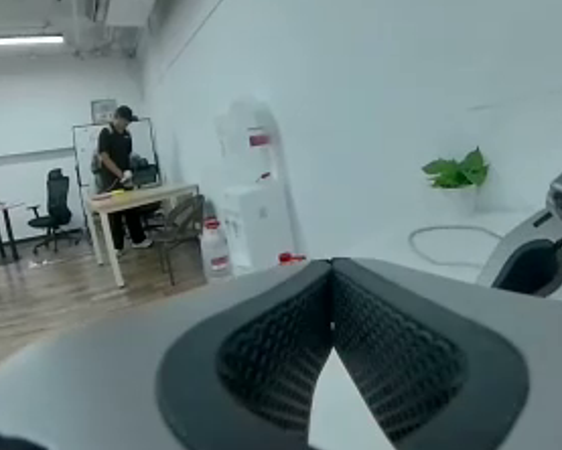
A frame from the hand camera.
Prompt: depth from camera for point (102,15)
Give it in m. No need to be exact.
Response: 2.9

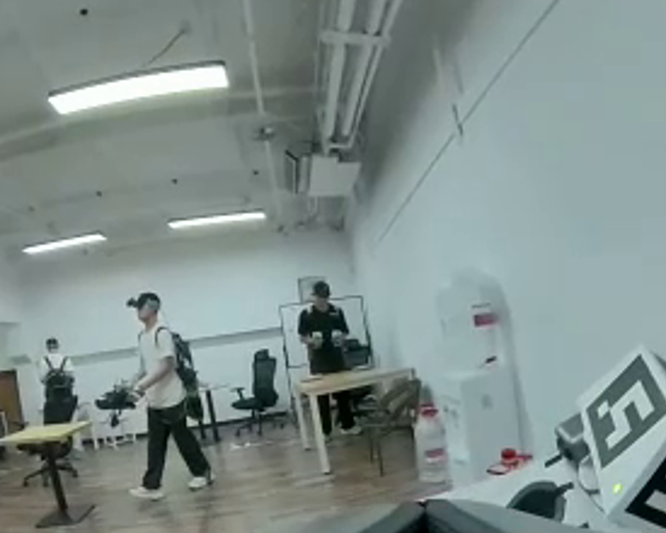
Prompt: depth from camera for point (509,178)
Give it in m. No need to be exact.
Response: 1.5

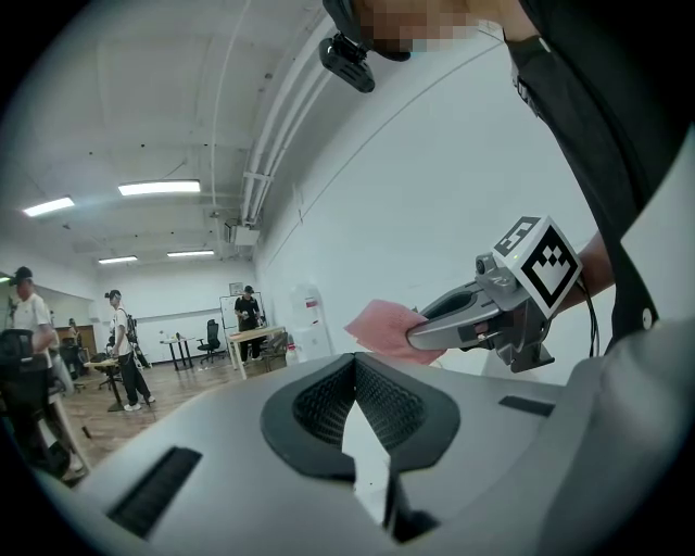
Prompt: depth from camera for point (238,184)
Give it in m. No need to be exact.
Response: 2.6

